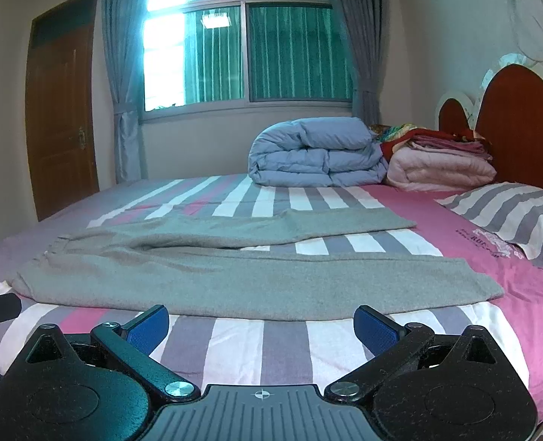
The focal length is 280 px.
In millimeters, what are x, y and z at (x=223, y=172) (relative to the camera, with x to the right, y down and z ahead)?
(-336, -336, 1921)

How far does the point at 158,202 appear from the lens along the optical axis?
36.02 inches

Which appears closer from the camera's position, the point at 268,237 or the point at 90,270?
the point at 90,270

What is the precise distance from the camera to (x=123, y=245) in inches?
19.53

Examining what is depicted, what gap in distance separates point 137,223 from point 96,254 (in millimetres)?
185

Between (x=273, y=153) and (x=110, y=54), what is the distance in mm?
1552

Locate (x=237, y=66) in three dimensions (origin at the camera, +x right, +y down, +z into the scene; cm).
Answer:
(-24.0, -112.6, 181.5)

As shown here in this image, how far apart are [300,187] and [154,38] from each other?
176.0 centimetres

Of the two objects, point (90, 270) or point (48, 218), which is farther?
point (48, 218)

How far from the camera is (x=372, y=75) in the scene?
1.673 metres

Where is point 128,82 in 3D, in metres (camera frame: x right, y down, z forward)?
(-0.975, -0.974, 1.593)

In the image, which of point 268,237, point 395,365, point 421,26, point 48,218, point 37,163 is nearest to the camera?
point 395,365

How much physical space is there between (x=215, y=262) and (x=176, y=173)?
1615 mm

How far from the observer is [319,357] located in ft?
0.790

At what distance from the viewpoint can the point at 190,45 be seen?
1.747m

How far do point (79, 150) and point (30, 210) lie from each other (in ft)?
2.685

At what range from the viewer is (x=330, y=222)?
61.8 cm

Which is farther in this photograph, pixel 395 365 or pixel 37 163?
pixel 37 163

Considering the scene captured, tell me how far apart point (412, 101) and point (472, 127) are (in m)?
0.817

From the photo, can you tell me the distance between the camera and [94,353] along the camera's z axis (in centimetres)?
7.0

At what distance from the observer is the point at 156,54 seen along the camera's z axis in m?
1.750

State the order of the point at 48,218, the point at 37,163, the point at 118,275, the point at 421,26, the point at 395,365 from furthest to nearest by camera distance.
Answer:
the point at 37,163 > the point at 421,26 > the point at 48,218 > the point at 118,275 > the point at 395,365

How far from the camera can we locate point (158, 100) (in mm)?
1858
